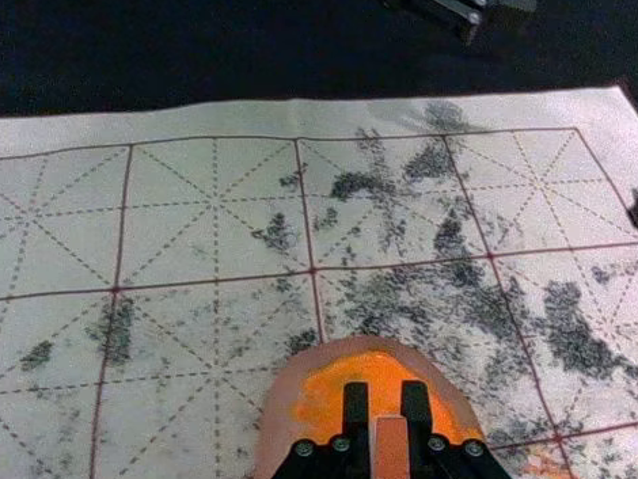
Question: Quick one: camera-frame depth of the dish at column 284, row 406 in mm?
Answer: 225 millimeters

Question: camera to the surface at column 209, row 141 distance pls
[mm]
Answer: 334 millimeters

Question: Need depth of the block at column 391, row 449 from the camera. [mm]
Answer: 143 millimeters

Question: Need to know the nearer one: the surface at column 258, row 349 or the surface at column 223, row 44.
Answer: The surface at column 258, row 349

